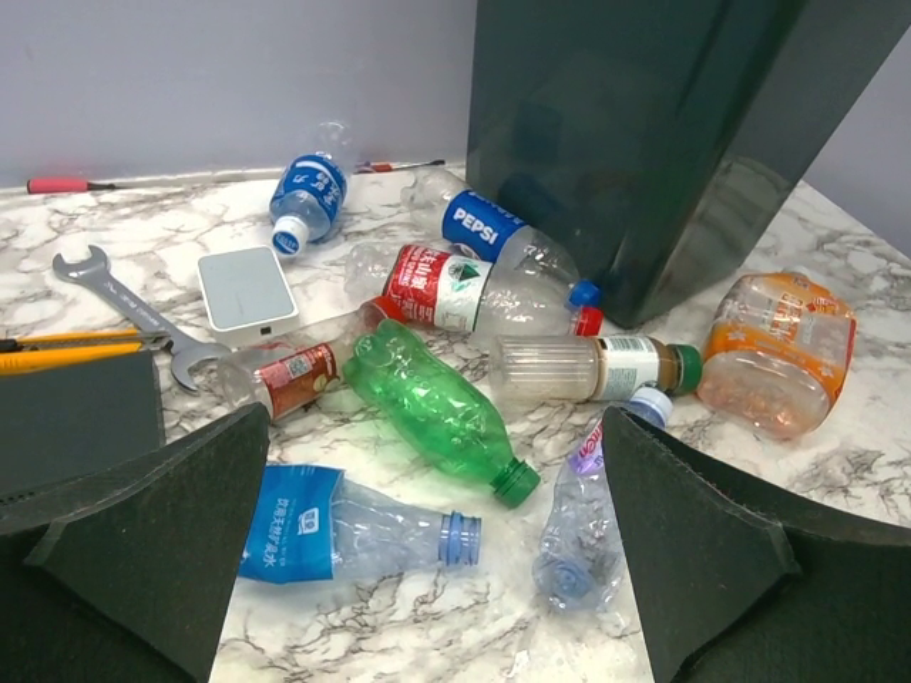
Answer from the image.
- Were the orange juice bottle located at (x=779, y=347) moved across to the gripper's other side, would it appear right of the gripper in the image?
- No.
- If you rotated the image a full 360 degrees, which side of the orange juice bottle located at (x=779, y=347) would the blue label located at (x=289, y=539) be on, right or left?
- Left.
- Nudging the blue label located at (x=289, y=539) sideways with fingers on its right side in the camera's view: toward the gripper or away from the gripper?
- Away from the gripper.
